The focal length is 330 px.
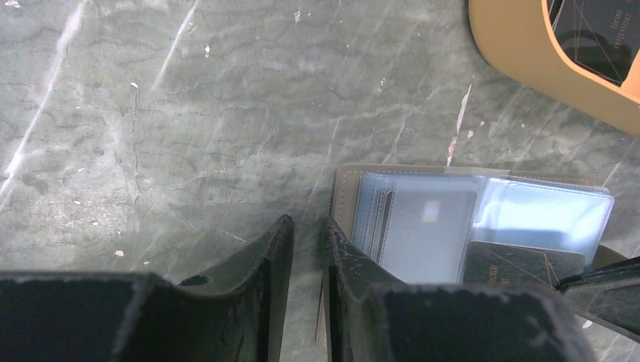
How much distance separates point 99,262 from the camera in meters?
0.132

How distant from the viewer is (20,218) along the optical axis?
4.72 inches

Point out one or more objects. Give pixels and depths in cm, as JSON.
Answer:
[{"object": "mustard tray", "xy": [521, 61], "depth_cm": 13.7}]

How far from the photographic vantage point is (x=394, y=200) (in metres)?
0.151

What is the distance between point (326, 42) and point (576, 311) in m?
0.177

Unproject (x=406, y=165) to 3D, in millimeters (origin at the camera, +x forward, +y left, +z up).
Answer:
(164, -44, 9)

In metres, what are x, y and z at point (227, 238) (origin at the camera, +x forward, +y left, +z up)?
(0.146, 0.041, -0.025)

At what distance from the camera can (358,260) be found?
0.300ft

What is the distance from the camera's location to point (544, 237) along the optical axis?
0.546 feet

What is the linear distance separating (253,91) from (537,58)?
11.5 centimetres

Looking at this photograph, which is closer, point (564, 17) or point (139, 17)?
point (139, 17)

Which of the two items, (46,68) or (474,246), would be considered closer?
(46,68)

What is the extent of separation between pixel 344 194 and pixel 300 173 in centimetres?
2.5

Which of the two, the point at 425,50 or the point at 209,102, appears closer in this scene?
the point at 209,102

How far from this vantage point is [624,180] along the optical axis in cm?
22.0

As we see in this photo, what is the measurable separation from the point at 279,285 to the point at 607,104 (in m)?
0.173

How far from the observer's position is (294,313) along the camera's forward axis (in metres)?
0.167

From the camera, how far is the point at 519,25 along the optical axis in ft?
0.408
